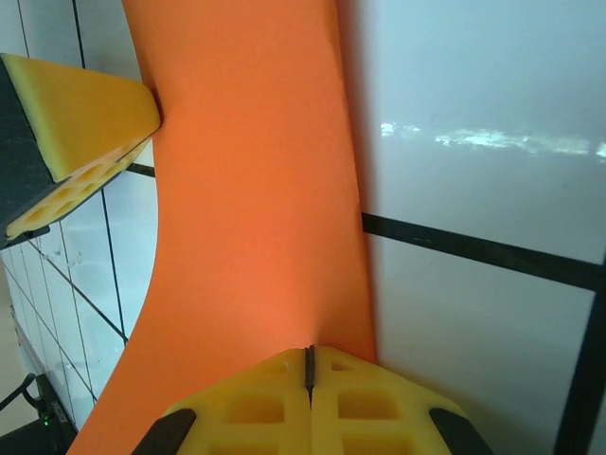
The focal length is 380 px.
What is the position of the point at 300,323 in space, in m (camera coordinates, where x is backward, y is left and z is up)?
(-0.094, 0.001, -0.023)

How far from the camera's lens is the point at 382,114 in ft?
0.230

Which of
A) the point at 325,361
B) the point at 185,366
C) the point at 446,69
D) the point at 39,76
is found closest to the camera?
the point at 446,69

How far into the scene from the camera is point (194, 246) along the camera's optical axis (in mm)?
124

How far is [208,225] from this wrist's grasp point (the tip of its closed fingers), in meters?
0.052

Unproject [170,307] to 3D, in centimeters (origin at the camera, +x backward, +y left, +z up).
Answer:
(-14.6, 5.1, -3.0)

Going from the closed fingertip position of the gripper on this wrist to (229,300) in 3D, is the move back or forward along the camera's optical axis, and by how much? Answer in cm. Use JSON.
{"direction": "forward", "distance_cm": 2.2}

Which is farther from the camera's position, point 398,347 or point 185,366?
point 185,366

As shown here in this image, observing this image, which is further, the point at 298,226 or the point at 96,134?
the point at 96,134

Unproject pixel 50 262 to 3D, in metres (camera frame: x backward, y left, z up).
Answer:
(-0.319, 0.217, -0.026)

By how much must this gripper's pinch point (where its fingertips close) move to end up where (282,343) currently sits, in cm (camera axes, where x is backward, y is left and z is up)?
(-0.9, 0.8, 0.4)

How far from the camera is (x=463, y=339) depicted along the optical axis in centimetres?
6.8

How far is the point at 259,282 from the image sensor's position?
0.102m

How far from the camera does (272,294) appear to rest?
0.099 metres

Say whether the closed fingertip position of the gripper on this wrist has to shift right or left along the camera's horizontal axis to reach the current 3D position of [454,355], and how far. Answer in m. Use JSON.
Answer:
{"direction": "right", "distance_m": 0.026}

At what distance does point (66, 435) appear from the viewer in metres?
0.418

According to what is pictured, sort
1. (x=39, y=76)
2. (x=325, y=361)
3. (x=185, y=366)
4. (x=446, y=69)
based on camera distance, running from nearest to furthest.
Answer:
(x=446, y=69)
(x=325, y=361)
(x=39, y=76)
(x=185, y=366)

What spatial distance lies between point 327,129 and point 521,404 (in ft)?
0.200

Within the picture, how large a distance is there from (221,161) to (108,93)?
0.148 feet

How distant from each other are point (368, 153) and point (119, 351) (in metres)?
0.216

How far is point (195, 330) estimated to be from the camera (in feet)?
0.444

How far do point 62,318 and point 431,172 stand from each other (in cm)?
37.1

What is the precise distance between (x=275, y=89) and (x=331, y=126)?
18 mm

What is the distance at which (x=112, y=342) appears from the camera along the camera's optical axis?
0.766 ft

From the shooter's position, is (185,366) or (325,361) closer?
(325,361)

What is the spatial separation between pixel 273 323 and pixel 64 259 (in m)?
0.244

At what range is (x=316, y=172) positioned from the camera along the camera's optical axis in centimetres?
8.1
